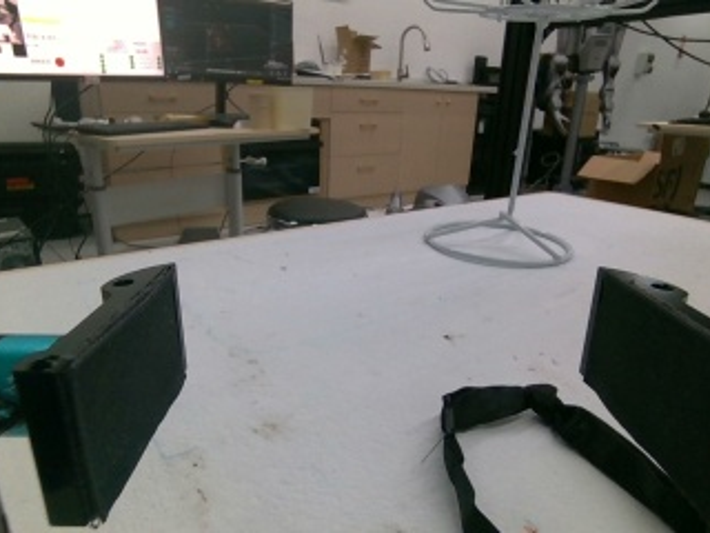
> Not the pixel distance, the real one: how far is the surface at (478,25) from the surface at (529,505) in m? Tell me briefly.
Looks like 4.09 metres.
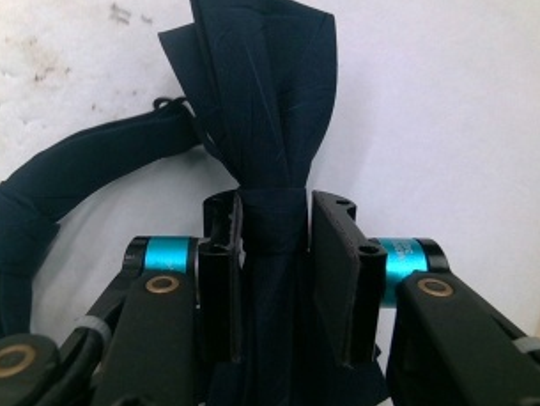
> Not the pixel distance, the real one: how far is the surface at (211,263) from the surface at (169,210) in m? Tell me briefly.
Looks like 0.05 metres.
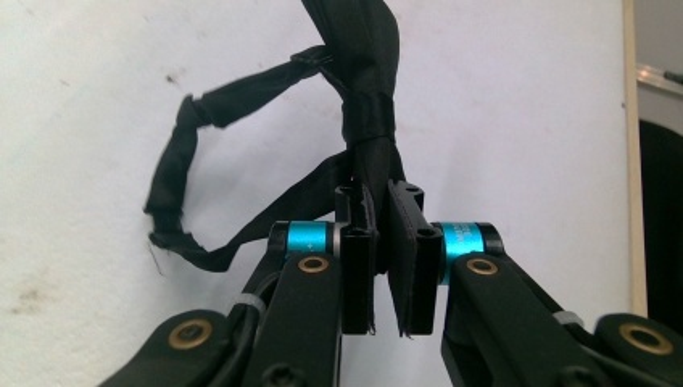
> Not the pixel distance, the real one: how far is the surface at (53,187) from the surface at (366,16) in m? Tell me briefly.
Looks like 0.17 metres.
